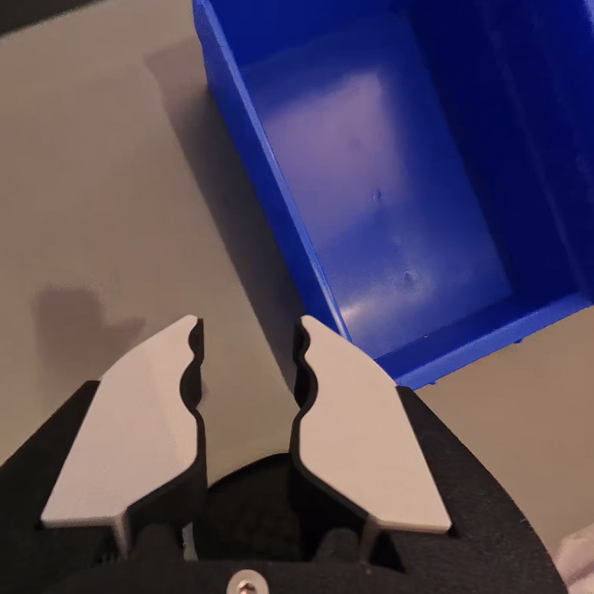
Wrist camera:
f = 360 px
Find out if the surface at column 231, row 220 is farther than 20 centimeters from the camera
Answer:
yes
From the viewpoint of this shot, is the surface at column 107, row 443 under 11 centimeters away?
Answer:
yes
How far into the scene is the surface at column 375, row 123, counting from the camera, in cm?
Answer:
33.3 centimeters
how far away is the surface at column 462, row 246 from the camera in this shot
Measure in cm.
Answer:
34.3 centimeters
Estimate the distance between the camera and the surface at column 474, row 134. Measure in cm.
Answer:
33.8 centimeters
What's the 3D distance the surface at column 462, row 246 to the surface at column 510, row 305, in cm?
Answer:
6.4 centimeters
